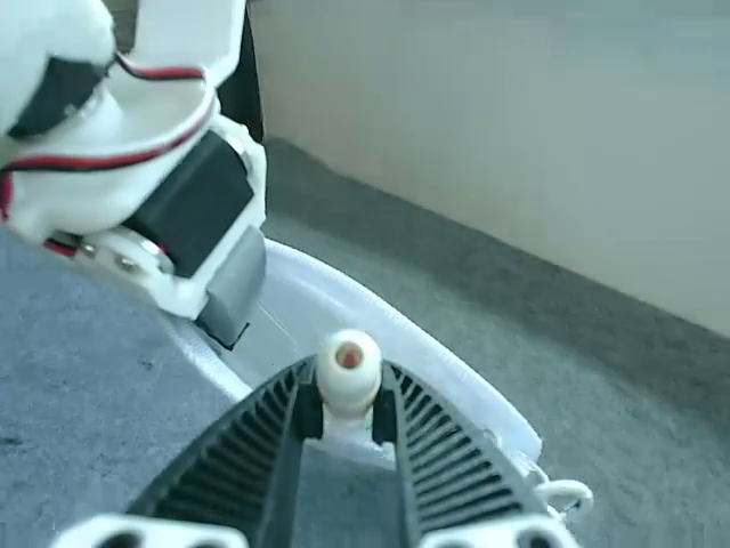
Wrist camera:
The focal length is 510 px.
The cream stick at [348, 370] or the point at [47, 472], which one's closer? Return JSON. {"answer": "cream stick at [348, 370]"}
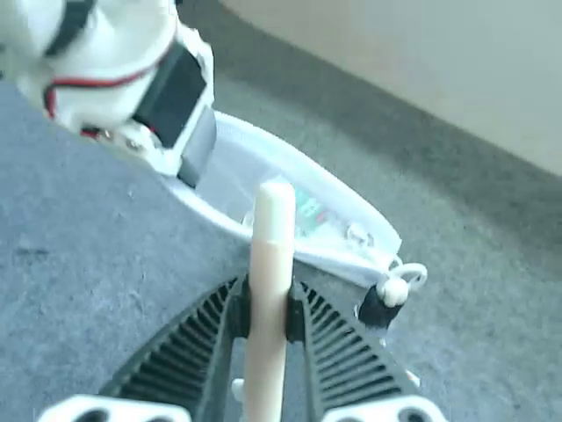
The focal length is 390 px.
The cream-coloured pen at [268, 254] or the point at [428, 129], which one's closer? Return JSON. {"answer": "cream-coloured pen at [268, 254]"}
